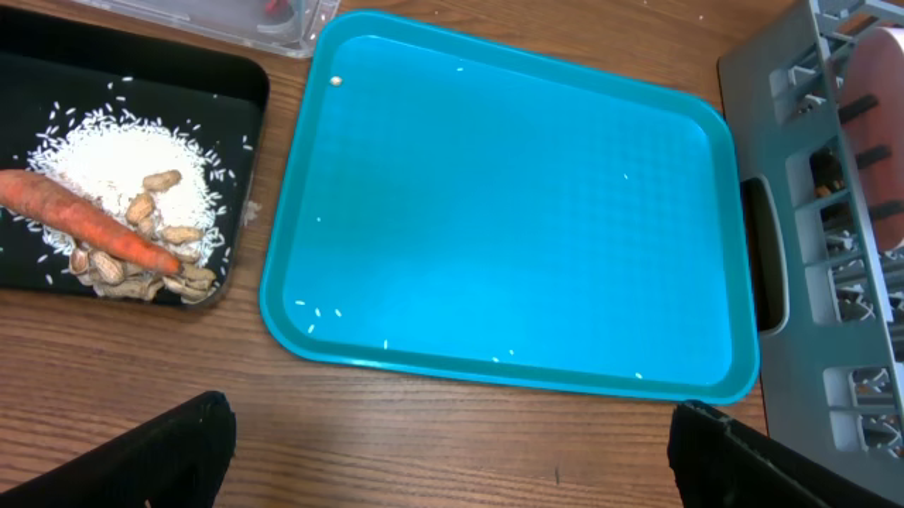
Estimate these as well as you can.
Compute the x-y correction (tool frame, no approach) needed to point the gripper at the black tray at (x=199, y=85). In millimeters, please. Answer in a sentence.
To point right at the black tray, I need to shift 195 mm to the left and 36 mm up.
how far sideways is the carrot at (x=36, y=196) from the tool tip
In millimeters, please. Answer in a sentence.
The horizontal offset in the image from the tool tip to the carrot is 252 mm to the left.
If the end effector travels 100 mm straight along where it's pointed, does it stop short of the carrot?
yes
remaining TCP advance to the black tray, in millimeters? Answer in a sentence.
The approach-axis offset between the TCP and the black tray is 300 mm.
